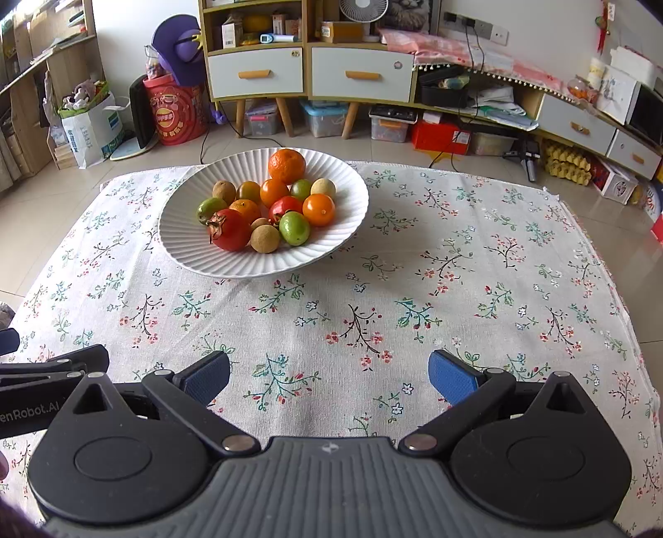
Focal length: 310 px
If the camera had to face away from the white ribbed plate at pixel (x=185, y=240), which way would it rotate, right or left? -> Right.
Which way should the brown round fruit at pixel (x=224, y=189) slide to reach the farther side edge of the photo, right or left? -> Right.
